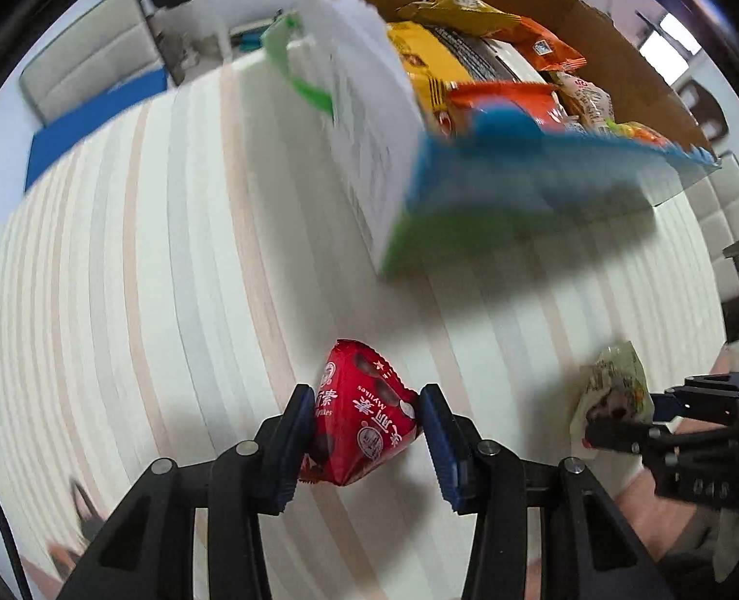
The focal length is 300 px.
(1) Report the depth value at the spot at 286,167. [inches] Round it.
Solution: 7
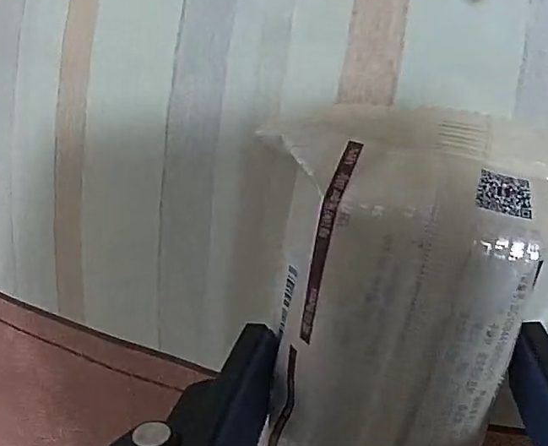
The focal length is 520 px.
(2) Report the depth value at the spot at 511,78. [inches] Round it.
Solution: 4
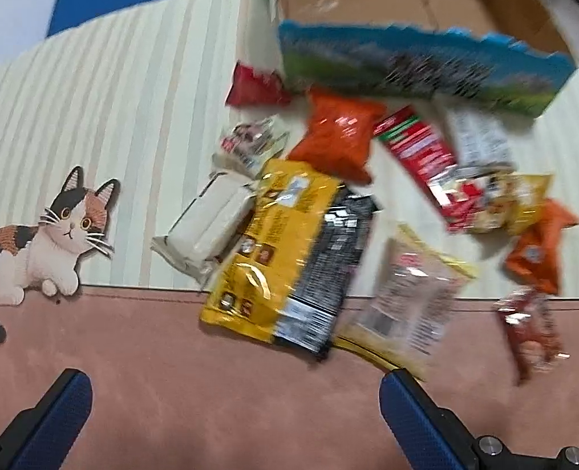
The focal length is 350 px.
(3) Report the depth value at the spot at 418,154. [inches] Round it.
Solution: 13
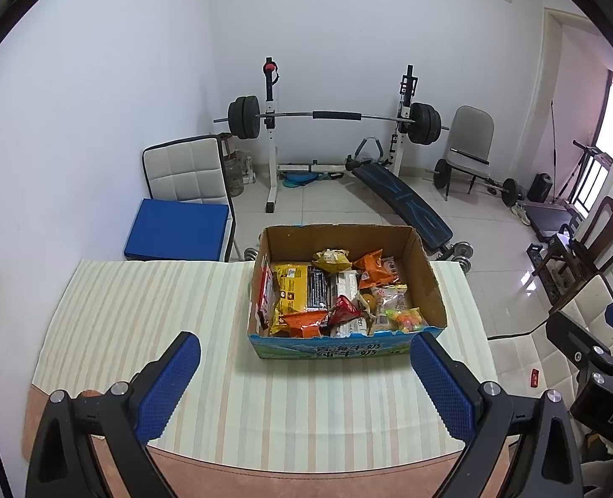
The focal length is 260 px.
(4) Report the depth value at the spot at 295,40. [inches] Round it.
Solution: 49
